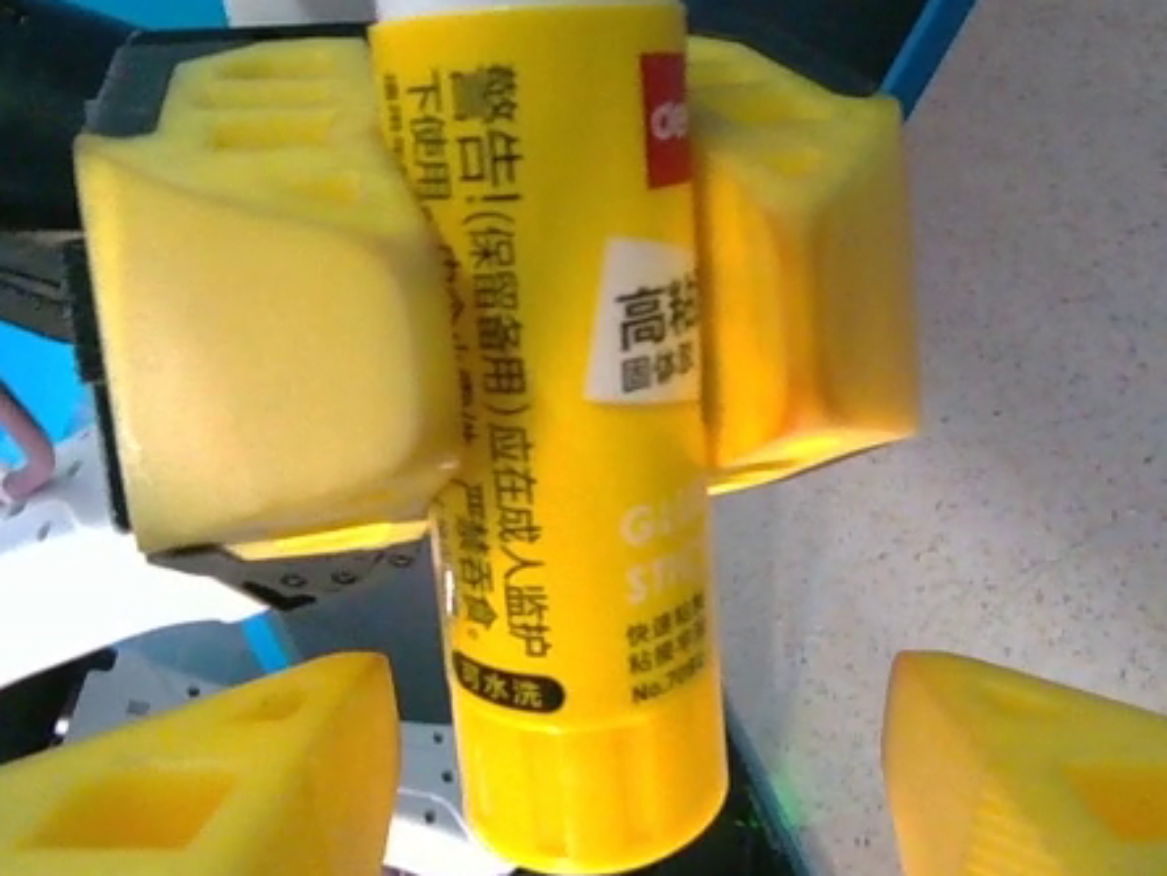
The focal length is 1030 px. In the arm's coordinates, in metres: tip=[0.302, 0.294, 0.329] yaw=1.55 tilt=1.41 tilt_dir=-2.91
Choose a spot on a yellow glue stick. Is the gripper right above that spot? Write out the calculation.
Yellow glue stick: at (529, 35)
Going straight down, the gripper lands at: (639, 703)
Error right in the picture ≈ 0.042 m (as if seen from straight overhead; perspective puts the point's pixel left of the landing spot)
Error up in the picture ≈ 0.023 m
Picture right, in the arm's axes = (cos(yaw), sin(yaw)) = (cos(1.55), sin(1.55)) = (0.021, 1.000)
Picture up, in the arm's axes = (-sin(yaw), cos(yaw)) = (-1.000, 0.021)
Move = error right · picture right + error up · picture up = 0.042 · (0.021, 1.000) + 0.023 · (-1.000, 0.021) = (-0.022, 0.042) m
Target = tip + move = (0.302, 0.294) + (-0.022, 0.042) = (0.280, 0.336) m
Distance to move = √((-0.022)² + 0.042²) = 0.047 m
Lined up (within 0.02 m)? 0.047 ≥ 0.02, so no
